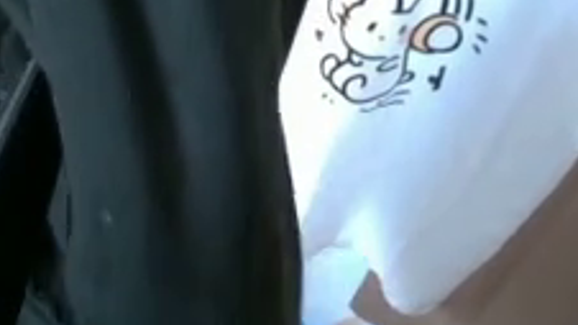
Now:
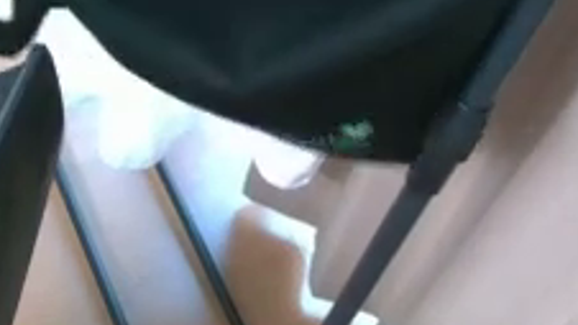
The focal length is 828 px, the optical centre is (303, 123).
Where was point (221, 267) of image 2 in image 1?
out of view
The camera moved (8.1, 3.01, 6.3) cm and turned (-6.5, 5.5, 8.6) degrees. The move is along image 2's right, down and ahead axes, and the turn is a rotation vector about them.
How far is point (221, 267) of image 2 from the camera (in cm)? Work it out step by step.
Match in image 1: out of view, so can't triangulate
Depth by eye ≈ 134.5 cm
